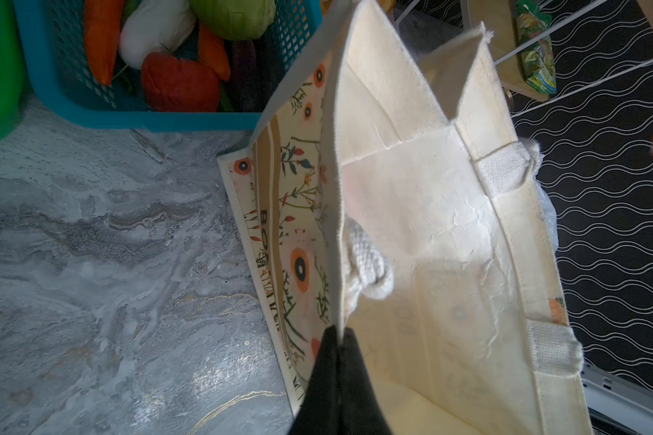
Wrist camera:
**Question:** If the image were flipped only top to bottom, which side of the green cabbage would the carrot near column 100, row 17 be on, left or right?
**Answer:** Left.

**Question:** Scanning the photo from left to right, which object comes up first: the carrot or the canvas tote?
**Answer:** The carrot.

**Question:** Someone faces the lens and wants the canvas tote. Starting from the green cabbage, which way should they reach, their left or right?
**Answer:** Left.

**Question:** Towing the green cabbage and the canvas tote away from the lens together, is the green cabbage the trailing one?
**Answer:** No.

